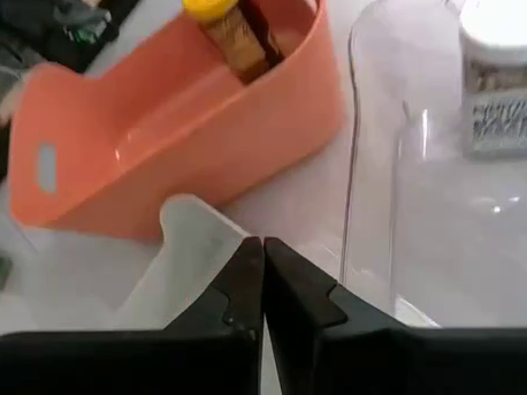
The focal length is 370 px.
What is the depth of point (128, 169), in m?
0.228
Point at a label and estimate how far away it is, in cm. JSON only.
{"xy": [511, 116], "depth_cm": 19.8}
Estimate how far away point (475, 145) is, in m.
0.231
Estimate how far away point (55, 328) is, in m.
0.410
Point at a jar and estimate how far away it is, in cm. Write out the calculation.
Pixel: (219, 4)
Edges: (210, 38), (256, 6)
Size in the image = √((256 - 210)² + (38 - 6)²) = 56 px
True size ≈ 4.6 cm
Distance from the camera = focal length × true size / size in the image = 370 × 4.6 / 56 = 30.4 cm
